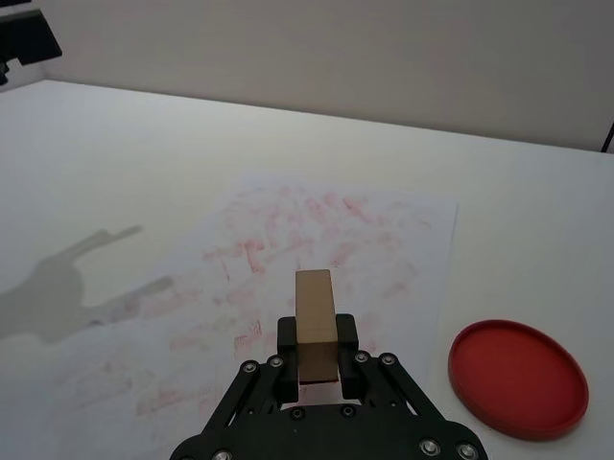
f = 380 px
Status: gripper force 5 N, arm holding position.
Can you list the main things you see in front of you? I see a tan block in my gripper, a sheet of paper with reddish smudges, and a round red dish on a white table.
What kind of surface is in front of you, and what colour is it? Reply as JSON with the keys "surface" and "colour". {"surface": "table", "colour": "white"}
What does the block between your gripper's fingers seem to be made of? It seems to be made of wood.
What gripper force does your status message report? 5 N
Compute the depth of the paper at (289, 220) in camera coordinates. 32.6 cm
